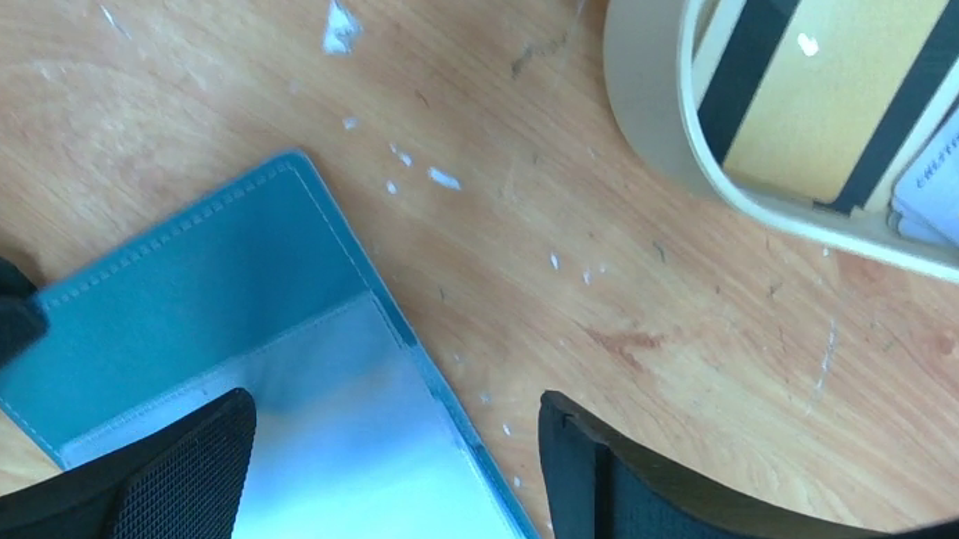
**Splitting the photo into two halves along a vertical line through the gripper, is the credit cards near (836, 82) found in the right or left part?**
right

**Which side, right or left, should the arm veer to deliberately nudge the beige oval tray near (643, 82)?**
right

